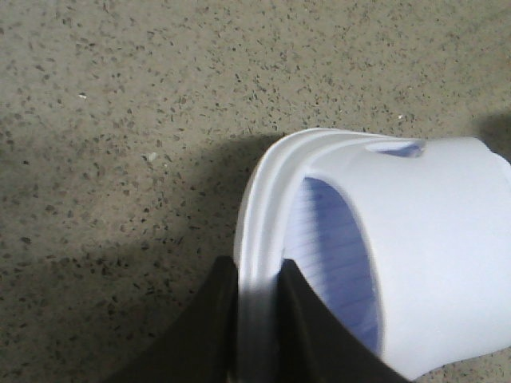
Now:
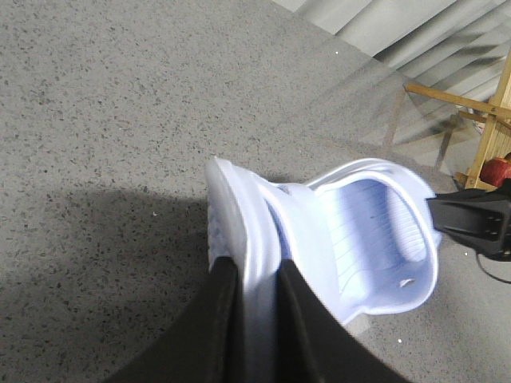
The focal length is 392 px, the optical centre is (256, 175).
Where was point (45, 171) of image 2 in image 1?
[234, 48]
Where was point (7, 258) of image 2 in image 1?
[201, 133]
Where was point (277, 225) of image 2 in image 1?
moved
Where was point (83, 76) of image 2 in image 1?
out of view
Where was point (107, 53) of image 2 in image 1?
out of view
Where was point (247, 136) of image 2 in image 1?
[443, 31]
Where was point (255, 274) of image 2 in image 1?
moved
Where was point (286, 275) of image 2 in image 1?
on the gripper
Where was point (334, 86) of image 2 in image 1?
out of view
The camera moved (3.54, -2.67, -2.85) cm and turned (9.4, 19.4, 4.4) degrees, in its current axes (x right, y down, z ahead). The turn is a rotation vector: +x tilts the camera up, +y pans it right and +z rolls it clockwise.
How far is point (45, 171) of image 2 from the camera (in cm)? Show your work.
Match in image 1: (234, 48)
Lens distortion: small
Corrected for the turn = (234, 48) rotated by (-9.4, -19.4, -4.4) degrees = (88, 116)
Parallax in y = 116 − 171 = -55 px
Pixels from centre = 116 − 175 = -59 px
Depth = (focal length × move down − pixels from centre × move ahead) ÷ parallax = (392 × (-2.67) − (-59) × (-2.85)) ÷ (-55) = (-1046.64 − 168.15) ÷ (-55) = -1214.79 ÷ (-55) = 22.1 cm
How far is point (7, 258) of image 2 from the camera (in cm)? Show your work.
Match in image 1: (201, 133)
Lens distortion: small
Corrected for the turn = (201, 133) rotated by (-9.4, -19.4, -4.4) degrees = (52, 207)
Parallax in y = 207 − 258 = -51 px
Pixels from centre = 207 − 175 = 32 px
Depth = (focal length × move down − pixels from centre × move ahead) ÷ parallax = (392 × (-2.67) − 32 × (-2.85)) ÷ (-51) = (-1046.64 − (-91.2)) ÷ (-51) = -955.44 ÷ (-51) = 18.7 cm
